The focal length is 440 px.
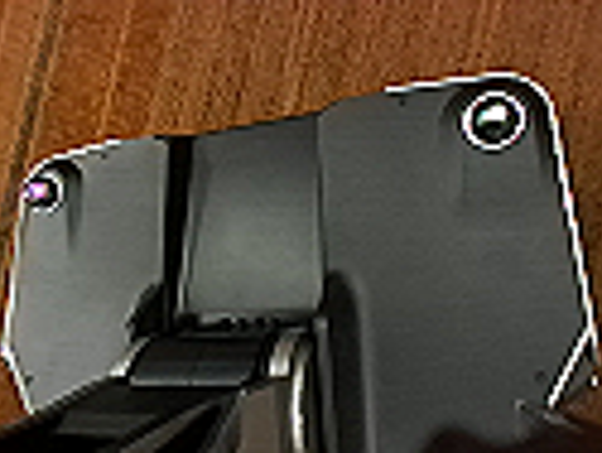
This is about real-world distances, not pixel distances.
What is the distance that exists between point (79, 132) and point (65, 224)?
42.9 cm

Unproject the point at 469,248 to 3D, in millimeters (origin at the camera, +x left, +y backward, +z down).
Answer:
(-153, -386, 20)

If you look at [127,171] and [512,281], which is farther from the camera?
[127,171]

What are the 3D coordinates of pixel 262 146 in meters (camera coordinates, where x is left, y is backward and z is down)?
(0.046, -0.528, -0.096)

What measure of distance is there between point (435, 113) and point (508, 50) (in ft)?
1.15

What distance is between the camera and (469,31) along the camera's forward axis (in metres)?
0.68

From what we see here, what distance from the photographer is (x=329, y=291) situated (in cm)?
41.1

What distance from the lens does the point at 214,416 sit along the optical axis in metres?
0.28

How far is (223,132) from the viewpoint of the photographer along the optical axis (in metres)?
0.55

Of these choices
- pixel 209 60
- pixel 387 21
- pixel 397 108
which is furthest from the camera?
pixel 209 60

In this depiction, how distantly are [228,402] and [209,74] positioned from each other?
675mm

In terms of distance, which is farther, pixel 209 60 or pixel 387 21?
pixel 209 60

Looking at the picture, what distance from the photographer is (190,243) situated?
0.53 meters

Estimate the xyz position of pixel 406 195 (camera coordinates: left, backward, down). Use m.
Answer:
(-0.102, -0.411, -0.030)

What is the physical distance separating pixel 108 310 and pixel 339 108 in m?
0.35

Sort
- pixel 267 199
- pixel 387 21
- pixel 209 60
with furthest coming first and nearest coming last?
pixel 209 60, pixel 387 21, pixel 267 199

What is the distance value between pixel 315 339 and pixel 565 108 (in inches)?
20.83

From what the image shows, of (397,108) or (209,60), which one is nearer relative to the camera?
(397,108)

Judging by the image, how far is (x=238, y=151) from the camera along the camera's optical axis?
0.54 metres

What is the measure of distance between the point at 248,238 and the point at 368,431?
0.24 metres

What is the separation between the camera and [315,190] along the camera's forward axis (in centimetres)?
48.3

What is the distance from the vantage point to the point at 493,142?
1.293 ft

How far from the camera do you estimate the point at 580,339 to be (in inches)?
13.68
